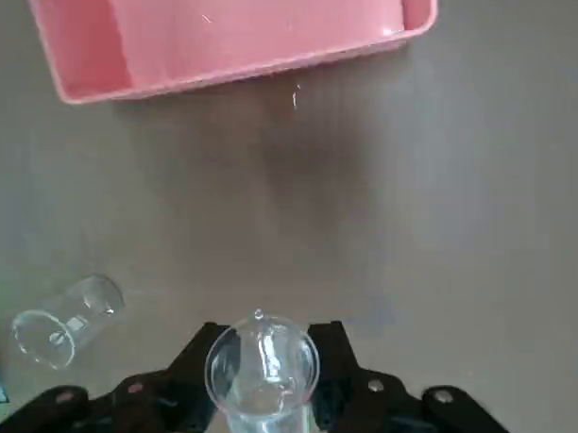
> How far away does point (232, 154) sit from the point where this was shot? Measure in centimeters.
41.7 centimeters
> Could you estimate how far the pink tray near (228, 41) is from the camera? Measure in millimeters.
384 millimeters
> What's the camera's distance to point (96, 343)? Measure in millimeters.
534 millimeters
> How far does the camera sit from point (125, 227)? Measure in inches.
18.6 inches
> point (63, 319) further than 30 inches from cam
no
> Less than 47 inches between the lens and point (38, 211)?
yes
